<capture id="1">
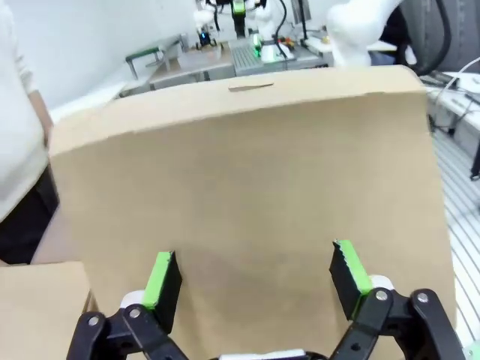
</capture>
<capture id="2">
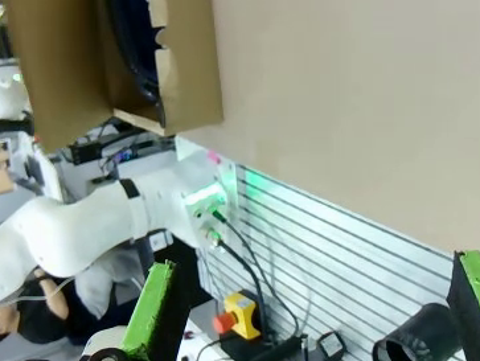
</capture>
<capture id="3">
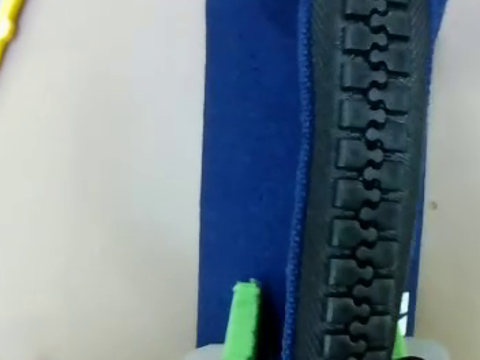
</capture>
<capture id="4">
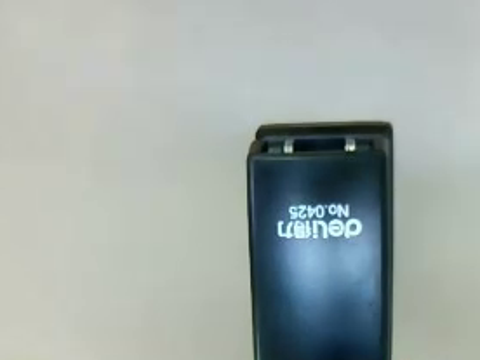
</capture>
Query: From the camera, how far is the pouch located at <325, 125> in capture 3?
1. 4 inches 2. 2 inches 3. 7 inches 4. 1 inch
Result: 1.
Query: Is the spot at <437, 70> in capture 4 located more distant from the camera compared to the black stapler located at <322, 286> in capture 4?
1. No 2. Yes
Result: 2.
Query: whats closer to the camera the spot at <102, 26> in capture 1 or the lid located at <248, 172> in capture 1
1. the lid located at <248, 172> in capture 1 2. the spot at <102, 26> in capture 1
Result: 1.
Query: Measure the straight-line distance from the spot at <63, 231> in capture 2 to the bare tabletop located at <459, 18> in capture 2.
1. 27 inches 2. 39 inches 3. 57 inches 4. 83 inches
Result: 1.
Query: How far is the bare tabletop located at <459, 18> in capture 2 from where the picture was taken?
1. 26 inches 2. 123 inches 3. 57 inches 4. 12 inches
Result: 4.
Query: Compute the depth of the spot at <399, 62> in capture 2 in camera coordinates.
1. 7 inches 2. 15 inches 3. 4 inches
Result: 2.
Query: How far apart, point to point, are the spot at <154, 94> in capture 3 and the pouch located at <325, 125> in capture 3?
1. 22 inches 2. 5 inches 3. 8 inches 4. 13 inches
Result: 2.
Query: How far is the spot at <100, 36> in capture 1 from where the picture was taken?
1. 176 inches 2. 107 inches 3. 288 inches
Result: 2.
